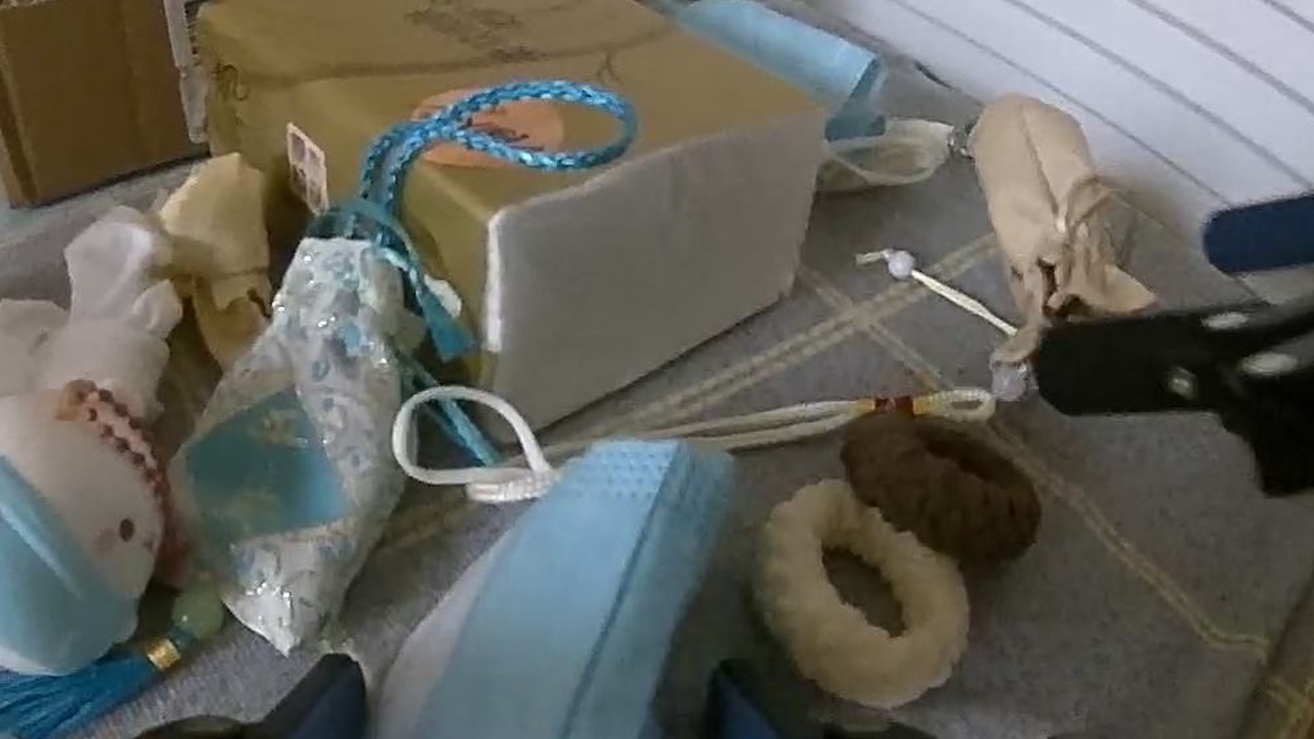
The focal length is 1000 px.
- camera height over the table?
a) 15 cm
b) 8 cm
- a)
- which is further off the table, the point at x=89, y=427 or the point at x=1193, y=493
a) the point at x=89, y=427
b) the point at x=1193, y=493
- a)
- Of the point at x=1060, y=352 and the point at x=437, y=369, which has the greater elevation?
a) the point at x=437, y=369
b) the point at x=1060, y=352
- b)
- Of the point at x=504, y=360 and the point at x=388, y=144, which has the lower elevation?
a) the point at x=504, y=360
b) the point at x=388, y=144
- a)
